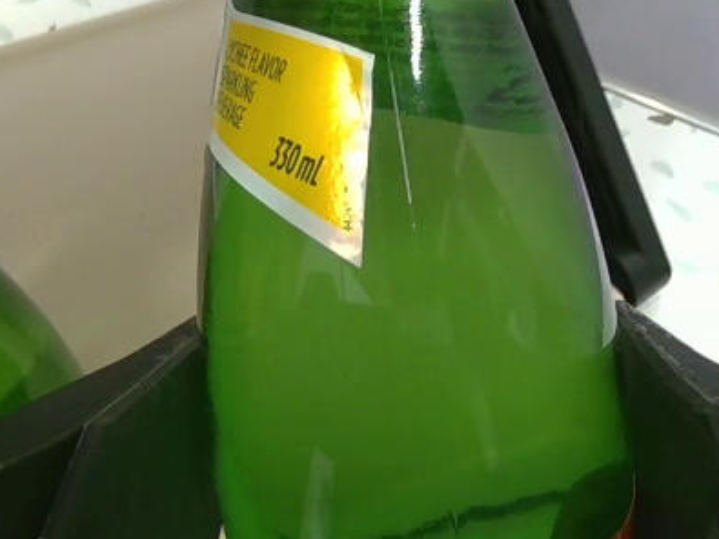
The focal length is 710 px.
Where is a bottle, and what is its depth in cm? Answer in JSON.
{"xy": [425, 474], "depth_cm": 9.0}
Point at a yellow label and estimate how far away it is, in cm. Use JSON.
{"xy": [292, 101], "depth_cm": 9.0}
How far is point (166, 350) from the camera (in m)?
0.112
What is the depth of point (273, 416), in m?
0.091
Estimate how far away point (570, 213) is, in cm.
10.0
